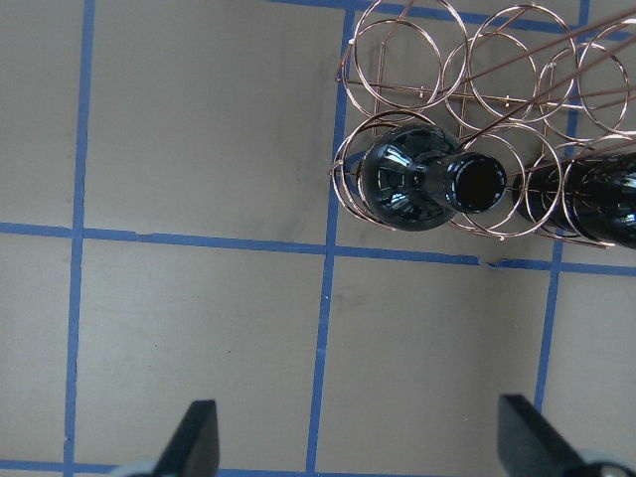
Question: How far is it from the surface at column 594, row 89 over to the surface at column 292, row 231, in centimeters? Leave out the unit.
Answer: 33.9

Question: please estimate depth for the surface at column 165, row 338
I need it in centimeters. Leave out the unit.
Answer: 45.8

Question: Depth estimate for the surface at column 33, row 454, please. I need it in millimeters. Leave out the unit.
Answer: 458

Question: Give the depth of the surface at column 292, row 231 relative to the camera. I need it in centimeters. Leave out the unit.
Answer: 45.7

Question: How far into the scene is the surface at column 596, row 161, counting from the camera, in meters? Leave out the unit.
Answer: 0.346

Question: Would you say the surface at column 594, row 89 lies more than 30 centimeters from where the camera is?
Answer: yes

